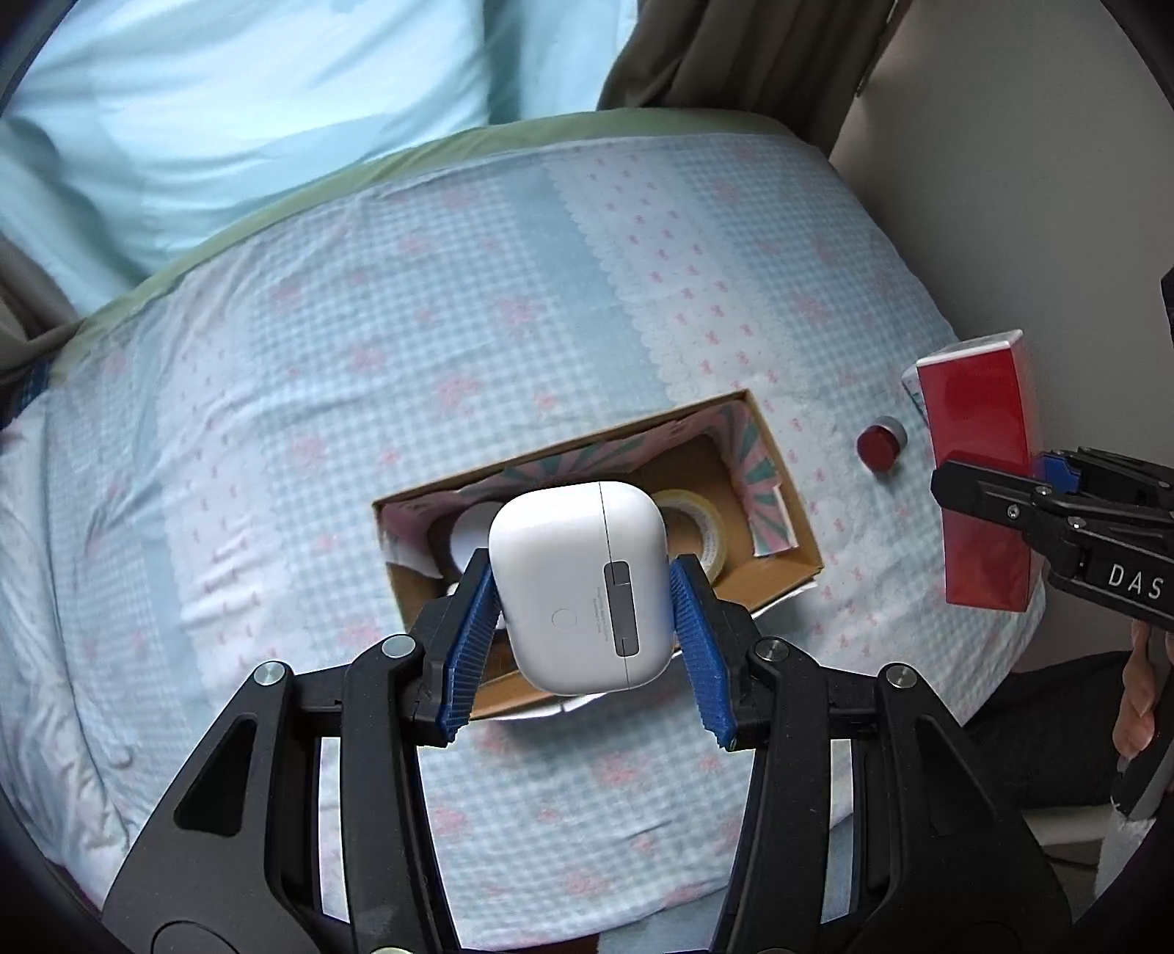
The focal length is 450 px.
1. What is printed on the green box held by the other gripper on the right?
The box held by the gripper on the right is red, not green.
2. Check whether the width of the white earbud case at x=580, y=585 is under 0.02 m.
No.
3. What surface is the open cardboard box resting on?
It is resting on a bed covered with a patterned, mostly light blue and white fabric.
4. Distance, the white earbud case at x=580, y=585 to the open cardboard box at x=776, y=485? Measure in m. Number only.
0.305
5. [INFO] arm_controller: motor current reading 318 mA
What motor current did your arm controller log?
The logged motor current was 318 mA.
6. Say which is more distant from the camera: the open cardboard box at x=776, y=485 or the white earbud case at x=580, y=585.
open cardboard box
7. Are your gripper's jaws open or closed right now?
Partly open, closed around an object
